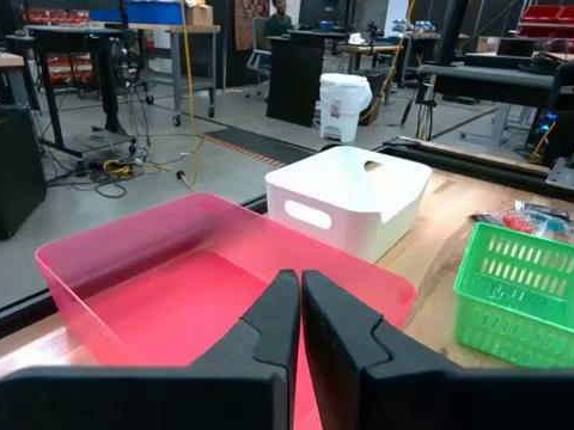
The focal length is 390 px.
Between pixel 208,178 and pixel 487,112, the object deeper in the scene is pixel 487,112.
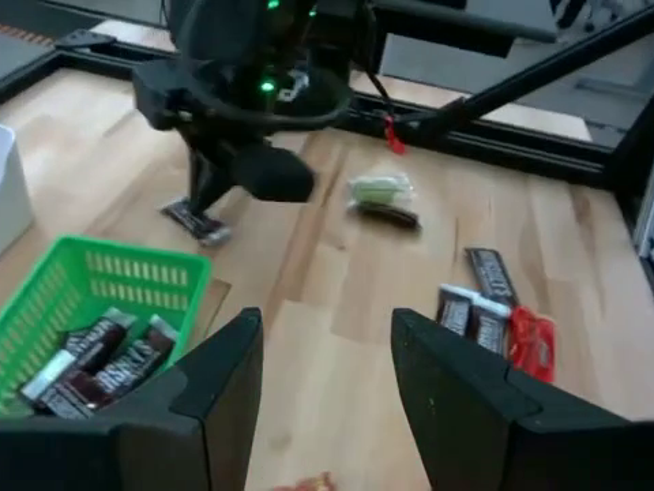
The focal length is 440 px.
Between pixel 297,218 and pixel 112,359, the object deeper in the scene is pixel 297,218.
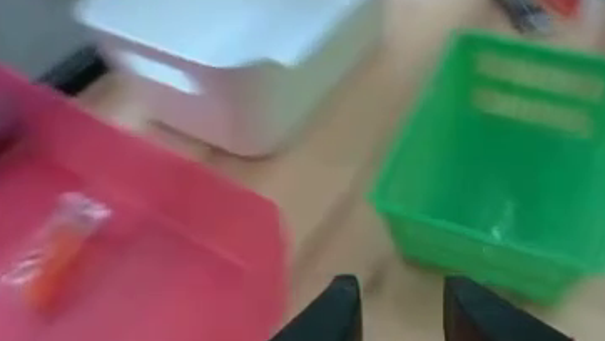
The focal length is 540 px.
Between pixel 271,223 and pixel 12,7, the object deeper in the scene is pixel 12,7.
